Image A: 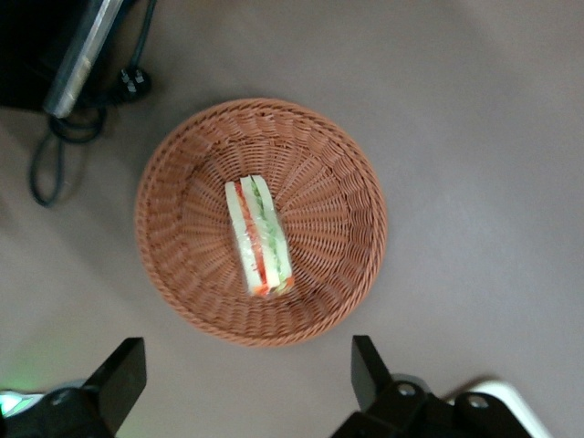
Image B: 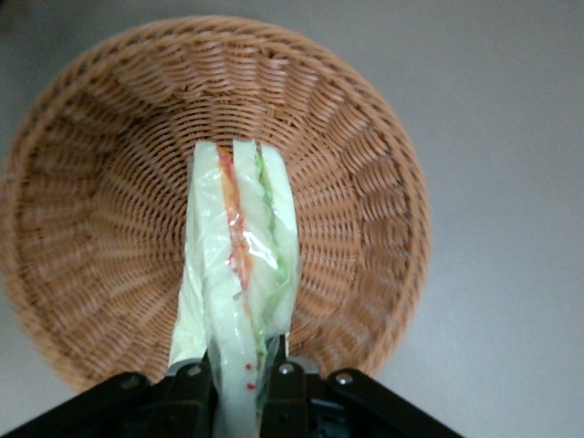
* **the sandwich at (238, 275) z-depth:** 13.2 centimetres
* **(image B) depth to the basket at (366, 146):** 24.9 centimetres
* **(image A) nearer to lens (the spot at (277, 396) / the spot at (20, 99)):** the spot at (20, 99)
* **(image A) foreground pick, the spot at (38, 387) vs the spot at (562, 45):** the spot at (562, 45)
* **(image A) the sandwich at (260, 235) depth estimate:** 36.8 centimetres
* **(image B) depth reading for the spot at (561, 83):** 28.1 centimetres
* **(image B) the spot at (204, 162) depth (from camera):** 15.3 centimetres
